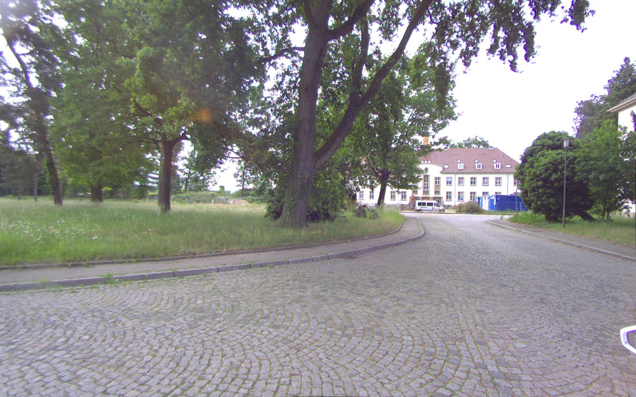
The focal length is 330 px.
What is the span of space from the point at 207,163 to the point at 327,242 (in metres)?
5.11

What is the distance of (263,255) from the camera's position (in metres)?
9.16

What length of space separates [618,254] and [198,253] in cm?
1346

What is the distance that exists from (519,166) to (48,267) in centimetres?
2876

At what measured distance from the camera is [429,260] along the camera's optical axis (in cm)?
891

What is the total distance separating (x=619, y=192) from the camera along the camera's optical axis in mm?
23077

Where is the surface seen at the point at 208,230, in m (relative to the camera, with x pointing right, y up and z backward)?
(-4.16, -1.05, -12.10)

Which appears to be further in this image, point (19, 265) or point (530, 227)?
point (530, 227)

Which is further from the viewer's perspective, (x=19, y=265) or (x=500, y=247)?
(x=500, y=247)

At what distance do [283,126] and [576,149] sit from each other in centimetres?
2142

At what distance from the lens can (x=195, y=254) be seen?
28.8 feet

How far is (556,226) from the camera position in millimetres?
19781

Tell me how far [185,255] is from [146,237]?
108 inches

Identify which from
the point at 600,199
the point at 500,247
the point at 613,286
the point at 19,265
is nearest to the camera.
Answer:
the point at 613,286

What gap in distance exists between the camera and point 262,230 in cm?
1148

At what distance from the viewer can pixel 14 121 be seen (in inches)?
1021

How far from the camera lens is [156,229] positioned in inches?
475

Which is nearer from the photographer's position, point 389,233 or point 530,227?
point 389,233

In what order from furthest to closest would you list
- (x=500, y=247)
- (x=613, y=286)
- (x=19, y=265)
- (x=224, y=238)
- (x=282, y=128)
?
(x=282, y=128) → (x=500, y=247) → (x=224, y=238) → (x=19, y=265) → (x=613, y=286)

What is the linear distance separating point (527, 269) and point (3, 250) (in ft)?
40.2

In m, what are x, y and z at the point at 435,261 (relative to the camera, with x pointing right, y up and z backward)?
(3.02, -1.54, -8.55)

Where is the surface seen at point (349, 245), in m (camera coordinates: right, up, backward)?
(1.01, -1.49, -11.32)

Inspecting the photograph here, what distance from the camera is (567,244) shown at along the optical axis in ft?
43.7
